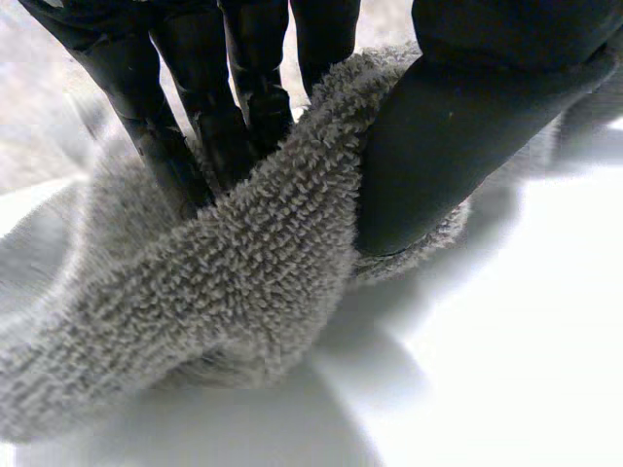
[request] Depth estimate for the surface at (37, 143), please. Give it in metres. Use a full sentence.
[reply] The surface at (37, 143) has a depth from the camera of 0.579 metres.
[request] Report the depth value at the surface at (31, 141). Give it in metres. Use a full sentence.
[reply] The estimated depth of the surface at (31, 141) from the camera is 0.575 metres.
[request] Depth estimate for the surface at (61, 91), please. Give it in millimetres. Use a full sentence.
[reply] The distance from the camera to the surface at (61, 91) is 572 millimetres.
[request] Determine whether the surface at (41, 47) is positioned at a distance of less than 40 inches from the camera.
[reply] Yes.
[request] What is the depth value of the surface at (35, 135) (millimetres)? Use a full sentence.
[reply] The estimated depth of the surface at (35, 135) from the camera is 575 millimetres.
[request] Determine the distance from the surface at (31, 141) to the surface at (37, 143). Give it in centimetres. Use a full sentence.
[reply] distance from the surface at (31, 141) to the surface at (37, 143) is roughly 0.7 centimetres
